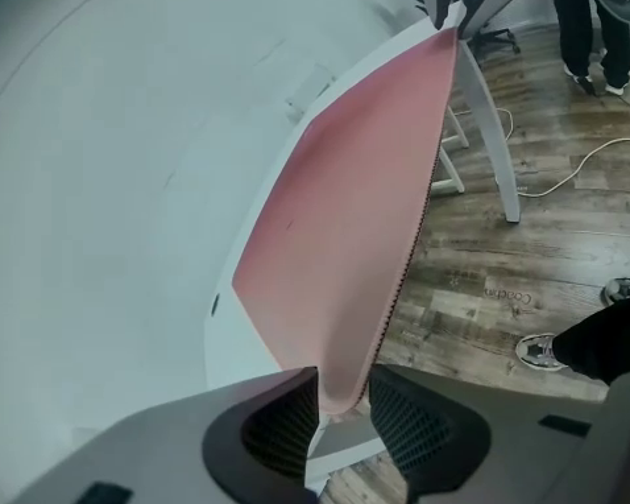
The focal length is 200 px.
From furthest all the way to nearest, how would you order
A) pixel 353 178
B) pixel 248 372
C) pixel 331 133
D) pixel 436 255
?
pixel 436 255
pixel 331 133
pixel 248 372
pixel 353 178

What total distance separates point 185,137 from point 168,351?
2.662 feet

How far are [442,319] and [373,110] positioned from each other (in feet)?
2.735

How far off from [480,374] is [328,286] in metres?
0.799

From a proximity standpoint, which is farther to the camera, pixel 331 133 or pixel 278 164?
pixel 278 164

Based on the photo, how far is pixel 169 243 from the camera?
2.138 ft

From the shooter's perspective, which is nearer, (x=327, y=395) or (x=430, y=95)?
(x=327, y=395)

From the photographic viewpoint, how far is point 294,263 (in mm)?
194

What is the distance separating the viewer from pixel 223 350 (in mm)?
339

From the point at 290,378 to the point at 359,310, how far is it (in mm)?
57

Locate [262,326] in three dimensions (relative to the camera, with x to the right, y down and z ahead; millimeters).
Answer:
(-55, 77, 196)

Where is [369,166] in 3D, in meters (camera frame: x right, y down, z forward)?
(0.045, -0.073, 0.159)

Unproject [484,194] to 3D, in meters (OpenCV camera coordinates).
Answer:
(0.799, -0.298, 0.749)

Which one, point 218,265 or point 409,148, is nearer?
point 409,148

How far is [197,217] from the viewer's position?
27.56 inches

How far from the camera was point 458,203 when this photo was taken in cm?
85.8

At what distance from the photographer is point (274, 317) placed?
183mm

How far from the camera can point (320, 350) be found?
0.411ft

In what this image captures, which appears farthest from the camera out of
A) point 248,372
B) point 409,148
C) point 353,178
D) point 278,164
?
point 278,164

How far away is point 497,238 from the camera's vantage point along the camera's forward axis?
63.9 centimetres

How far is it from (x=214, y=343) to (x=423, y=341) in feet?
2.645

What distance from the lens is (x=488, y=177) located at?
0.754m

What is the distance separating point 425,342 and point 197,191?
1.111m
